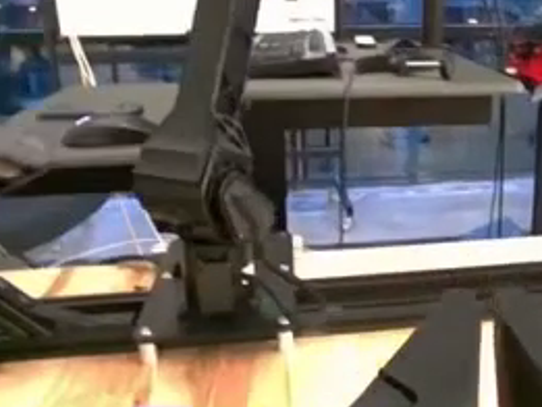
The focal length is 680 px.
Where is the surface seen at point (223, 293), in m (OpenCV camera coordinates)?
(-0.036, 0.074, 0.577)

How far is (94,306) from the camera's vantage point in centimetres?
62.8

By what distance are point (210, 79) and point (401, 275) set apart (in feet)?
0.837

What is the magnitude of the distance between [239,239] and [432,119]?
47.2cm

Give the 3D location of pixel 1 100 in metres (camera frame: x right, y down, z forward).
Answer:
(-1.200, -0.473, 3.423)

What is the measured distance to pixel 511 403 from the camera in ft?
0.267

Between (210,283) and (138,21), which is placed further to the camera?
(138,21)

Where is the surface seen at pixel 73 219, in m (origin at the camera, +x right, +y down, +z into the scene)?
(-0.508, 0.041, 1.955)

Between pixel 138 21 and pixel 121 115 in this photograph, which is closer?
pixel 121 115

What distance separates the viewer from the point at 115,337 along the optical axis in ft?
1.895

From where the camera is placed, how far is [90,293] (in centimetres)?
68.6

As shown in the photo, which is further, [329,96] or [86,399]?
[329,96]

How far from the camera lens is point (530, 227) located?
105.59 inches

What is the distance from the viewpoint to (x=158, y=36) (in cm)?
285.5

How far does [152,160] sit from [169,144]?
0.017 m

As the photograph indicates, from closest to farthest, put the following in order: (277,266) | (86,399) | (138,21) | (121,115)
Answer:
(86,399)
(277,266)
(121,115)
(138,21)

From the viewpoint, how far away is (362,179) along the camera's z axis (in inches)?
140.77

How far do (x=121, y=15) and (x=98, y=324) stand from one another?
2.428m

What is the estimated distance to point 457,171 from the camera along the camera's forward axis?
3488mm

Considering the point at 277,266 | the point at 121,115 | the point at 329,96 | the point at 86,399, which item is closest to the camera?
the point at 86,399

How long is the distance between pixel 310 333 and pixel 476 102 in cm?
49.4

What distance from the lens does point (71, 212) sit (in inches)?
76.07

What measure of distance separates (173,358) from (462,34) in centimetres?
303.3
